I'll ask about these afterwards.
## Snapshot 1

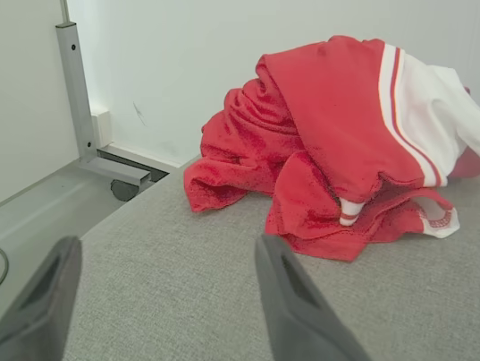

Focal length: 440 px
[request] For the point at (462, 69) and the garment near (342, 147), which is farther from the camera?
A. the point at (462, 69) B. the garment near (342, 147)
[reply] A
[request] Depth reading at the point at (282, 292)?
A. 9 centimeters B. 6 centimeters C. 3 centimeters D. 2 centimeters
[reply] A
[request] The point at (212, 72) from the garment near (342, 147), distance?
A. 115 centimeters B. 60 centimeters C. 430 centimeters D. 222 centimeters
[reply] B
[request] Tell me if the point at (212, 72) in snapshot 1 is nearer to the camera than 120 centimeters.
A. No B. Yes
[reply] B
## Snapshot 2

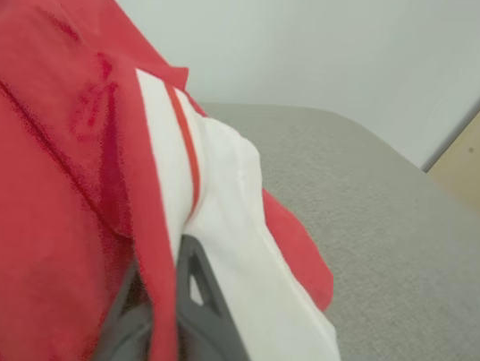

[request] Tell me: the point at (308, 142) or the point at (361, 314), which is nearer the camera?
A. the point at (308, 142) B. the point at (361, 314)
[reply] B
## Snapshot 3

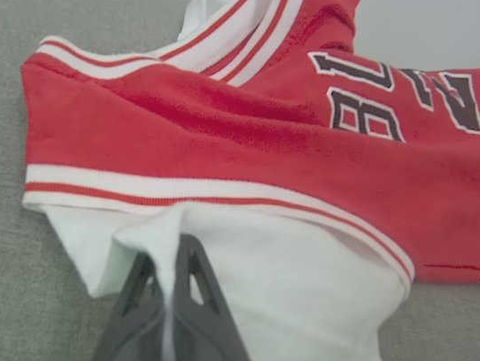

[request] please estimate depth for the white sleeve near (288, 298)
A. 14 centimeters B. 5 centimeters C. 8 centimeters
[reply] A
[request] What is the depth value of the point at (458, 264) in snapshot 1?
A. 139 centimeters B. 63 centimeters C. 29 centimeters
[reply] C
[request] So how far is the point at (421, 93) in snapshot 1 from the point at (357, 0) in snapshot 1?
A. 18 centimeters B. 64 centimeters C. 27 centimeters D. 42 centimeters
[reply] D
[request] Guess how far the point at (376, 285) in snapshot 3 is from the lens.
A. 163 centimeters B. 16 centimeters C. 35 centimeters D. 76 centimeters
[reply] B
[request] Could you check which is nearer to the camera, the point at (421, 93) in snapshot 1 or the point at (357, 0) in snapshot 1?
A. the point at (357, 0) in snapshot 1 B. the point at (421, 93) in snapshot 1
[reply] B
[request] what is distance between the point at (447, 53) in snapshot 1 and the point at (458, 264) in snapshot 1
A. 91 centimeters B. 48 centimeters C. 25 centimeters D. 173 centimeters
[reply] B
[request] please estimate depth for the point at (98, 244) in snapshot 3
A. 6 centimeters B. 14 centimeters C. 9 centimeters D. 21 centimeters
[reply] B
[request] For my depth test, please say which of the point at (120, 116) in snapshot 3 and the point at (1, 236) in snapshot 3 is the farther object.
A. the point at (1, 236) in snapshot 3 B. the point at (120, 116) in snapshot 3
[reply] B
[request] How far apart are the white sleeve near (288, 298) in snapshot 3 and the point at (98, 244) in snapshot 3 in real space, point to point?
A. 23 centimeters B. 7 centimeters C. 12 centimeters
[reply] B
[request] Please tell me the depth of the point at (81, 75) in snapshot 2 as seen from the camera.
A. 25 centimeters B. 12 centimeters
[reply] B
